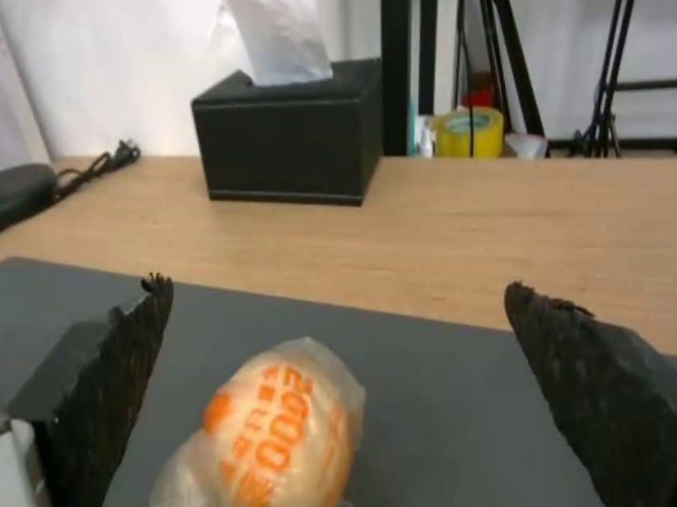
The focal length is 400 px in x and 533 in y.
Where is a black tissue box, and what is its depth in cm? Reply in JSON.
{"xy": [301, 143], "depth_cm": 43.1}
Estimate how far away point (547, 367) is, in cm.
10.1
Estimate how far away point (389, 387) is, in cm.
25.8
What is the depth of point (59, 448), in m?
0.071
